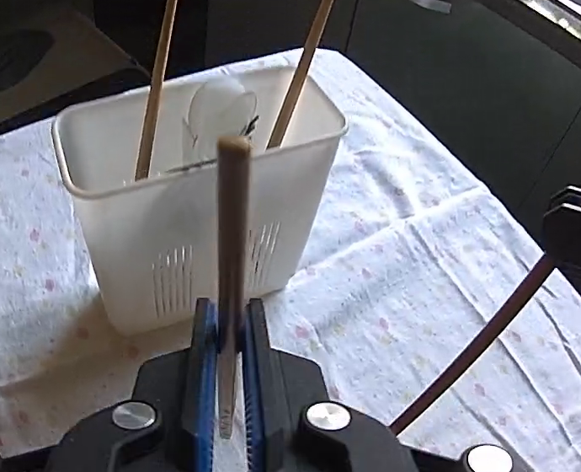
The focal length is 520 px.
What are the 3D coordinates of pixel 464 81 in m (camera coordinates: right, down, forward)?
(0.272, -0.230, 0.742)

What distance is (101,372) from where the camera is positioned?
32.0cm

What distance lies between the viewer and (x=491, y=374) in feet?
1.199

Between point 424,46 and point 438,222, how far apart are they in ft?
1.430

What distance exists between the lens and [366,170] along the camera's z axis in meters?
0.471

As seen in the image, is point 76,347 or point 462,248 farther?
point 462,248

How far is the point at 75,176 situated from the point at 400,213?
0.283 metres

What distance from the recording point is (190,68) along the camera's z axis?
4.343 feet

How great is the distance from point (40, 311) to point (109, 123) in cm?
16.2

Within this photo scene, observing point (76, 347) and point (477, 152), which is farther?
point (477, 152)

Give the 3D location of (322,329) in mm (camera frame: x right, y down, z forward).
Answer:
(23, 66, 365)

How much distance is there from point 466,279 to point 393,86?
1.736ft

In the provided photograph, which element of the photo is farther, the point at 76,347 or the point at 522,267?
the point at 522,267

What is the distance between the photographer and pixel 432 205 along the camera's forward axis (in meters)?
0.458

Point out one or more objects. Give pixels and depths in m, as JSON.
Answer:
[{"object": "counter", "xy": [400, 278], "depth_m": 0.405}, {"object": "white caddy", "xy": [202, 219], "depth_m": 0.262}]

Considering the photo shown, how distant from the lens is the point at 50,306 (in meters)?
0.339

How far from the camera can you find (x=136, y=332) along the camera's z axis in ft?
1.116

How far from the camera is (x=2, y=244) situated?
36.3 cm
